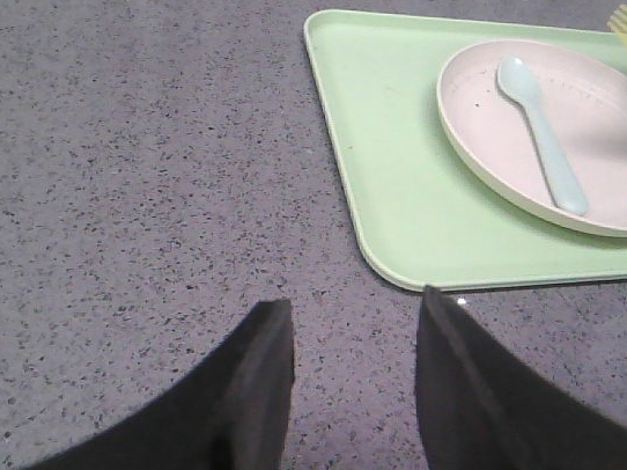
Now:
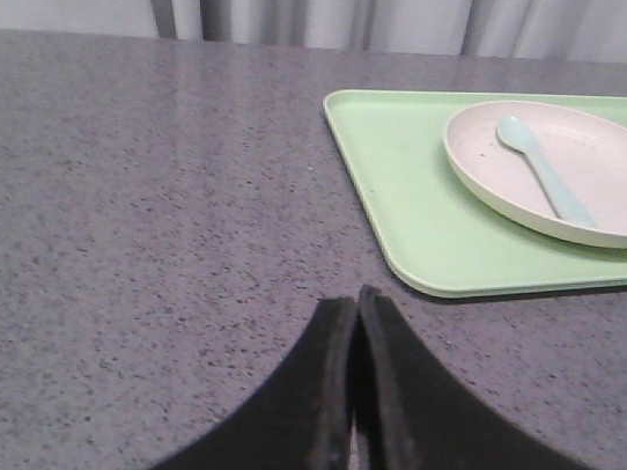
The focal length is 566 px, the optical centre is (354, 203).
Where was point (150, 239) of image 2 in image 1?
[91, 201]
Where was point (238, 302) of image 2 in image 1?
[188, 288]
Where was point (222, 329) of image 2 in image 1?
[167, 322]
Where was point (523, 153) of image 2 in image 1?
[522, 106]
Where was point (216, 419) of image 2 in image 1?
hidden
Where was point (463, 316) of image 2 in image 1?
hidden
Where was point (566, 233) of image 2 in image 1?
[555, 218]
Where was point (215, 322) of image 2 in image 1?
[160, 313]
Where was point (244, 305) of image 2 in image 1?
[194, 291]
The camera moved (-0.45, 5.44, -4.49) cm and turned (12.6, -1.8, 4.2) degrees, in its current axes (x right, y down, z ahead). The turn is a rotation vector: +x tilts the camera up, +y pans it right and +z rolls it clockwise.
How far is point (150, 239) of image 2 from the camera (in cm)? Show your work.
Match in image 1: (91, 201)
Lens distortion: small
Without the rotation = (91, 201) rotated by (-12.6, 1.8, -4.2) degrees = (111, 346)
Shift in y = 346 − 239 = 107 px
Pixels from centre = 346 − 203 = 143 px
Depth = (focal length × move down − pixels from centre × move ahead) ÷ shift = (566 × 5.44 − 143 × (-4.49)) ÷ 107 = (3079.04 − (-642.07)) ÷ 107 = 3721.11 ÷ 107 = 34.8 cm
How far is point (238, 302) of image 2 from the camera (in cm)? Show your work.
Match in image 1: (188, 288)
Lens distortion: small
Without the rotation = (188, 288) rotated by (-12.6, 1.8, -4.2) degrees = (209, 433)
Shift in y = 433 − 302 = 131 px
Pixels from centre = 433 − 203 = 230 px
Depth = (focal length × move down − pixels from centre × move ahead) ÷ shift = (566 × 5.44 − 230 × (-4.49)) ÷ 131 = (3079.04 − (-1032.7)) ÷ 131 = 4111.74 ÷ 131 = 31.4 cm
